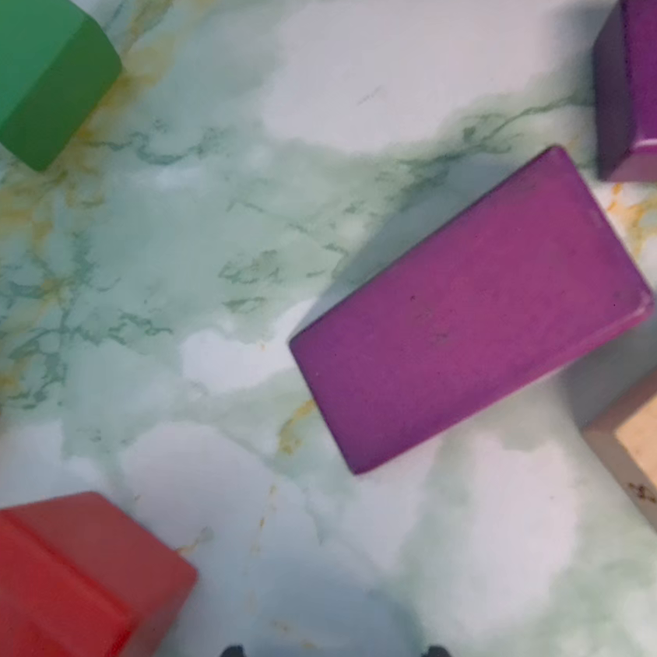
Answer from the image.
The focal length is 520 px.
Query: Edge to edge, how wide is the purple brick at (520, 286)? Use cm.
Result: 2.9 cm
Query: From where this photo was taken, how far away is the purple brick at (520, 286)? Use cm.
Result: 8.9 cm
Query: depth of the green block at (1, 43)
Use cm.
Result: 10.1 cm
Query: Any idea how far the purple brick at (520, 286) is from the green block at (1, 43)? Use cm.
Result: 10.7 cm
